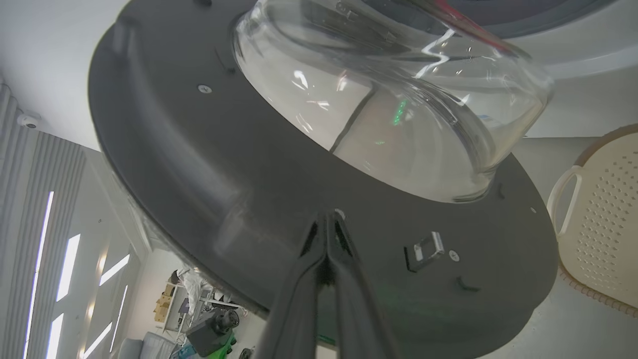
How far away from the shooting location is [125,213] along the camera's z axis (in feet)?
13.10

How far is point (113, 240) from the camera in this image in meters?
3.89

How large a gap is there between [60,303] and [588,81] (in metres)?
4.81

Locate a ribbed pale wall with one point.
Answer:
(16, 162)

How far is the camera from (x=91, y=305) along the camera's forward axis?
366.6 cm

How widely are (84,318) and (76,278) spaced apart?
811 mm

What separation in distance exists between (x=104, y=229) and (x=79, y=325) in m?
1.46

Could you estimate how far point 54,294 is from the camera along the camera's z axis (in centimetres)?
286.6

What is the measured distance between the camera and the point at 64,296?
303.9cm

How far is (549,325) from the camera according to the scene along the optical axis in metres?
0.47

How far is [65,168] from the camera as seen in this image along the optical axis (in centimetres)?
258.9

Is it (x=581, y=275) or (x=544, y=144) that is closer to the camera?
(x=581, y=275)

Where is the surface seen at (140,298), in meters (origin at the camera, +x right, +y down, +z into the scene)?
(-3.489, 1.920, 4.712)

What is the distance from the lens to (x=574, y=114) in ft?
1.43

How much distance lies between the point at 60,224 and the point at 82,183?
53.9 centimetres

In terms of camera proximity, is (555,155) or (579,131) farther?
(555,155)

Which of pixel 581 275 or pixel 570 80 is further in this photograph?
pixel 581 275

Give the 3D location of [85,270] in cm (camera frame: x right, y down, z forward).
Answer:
(-330.4, 100.0, 336.0)
